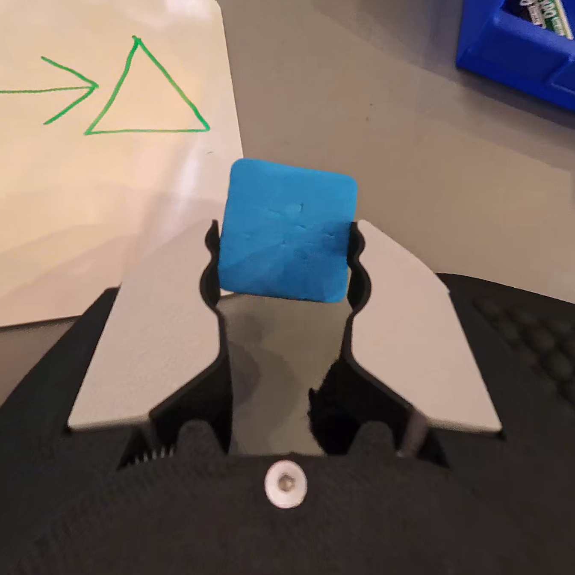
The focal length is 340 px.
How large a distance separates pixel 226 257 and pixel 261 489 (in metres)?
0.083

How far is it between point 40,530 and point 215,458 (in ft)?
0.081

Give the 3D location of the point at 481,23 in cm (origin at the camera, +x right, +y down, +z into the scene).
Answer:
(13.7, -18.7, 22.1)

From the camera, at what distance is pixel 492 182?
23.8 cm

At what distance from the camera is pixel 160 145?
0.642 ft

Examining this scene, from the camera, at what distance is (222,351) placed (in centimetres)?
7.7

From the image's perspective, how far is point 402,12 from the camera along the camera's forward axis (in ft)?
0.864

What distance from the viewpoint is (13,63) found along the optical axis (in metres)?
0.189

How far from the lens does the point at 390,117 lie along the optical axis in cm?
23.5

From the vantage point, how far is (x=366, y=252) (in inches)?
4.21

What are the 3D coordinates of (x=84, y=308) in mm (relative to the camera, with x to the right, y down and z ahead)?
(-99, 8, 170)

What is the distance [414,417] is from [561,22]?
0.384 m

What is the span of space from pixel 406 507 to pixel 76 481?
0.161 feet

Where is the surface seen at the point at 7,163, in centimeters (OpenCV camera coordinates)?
(-15.0, -6.7, 17.6)

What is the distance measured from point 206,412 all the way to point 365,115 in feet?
0.743

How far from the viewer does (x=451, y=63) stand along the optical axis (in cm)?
26.0

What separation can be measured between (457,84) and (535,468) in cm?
28.9

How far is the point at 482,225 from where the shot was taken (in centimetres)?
22.8
